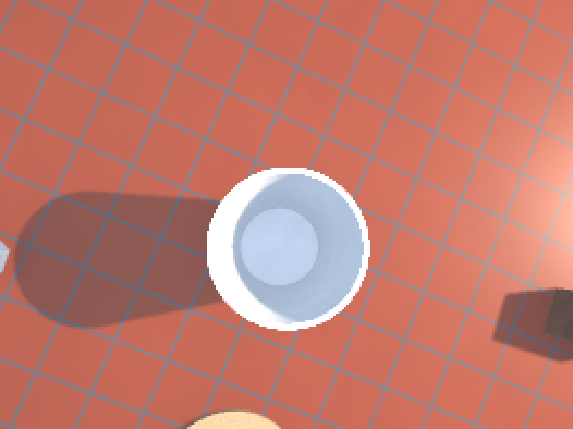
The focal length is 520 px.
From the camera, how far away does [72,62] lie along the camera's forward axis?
0.36 m

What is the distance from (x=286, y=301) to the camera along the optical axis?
31.0 centimetres

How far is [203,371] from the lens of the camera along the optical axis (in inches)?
13.80

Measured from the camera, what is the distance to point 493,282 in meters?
0.37

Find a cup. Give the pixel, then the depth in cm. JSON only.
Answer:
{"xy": [288, 249], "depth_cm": 35.5}

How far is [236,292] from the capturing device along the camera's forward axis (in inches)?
11.04
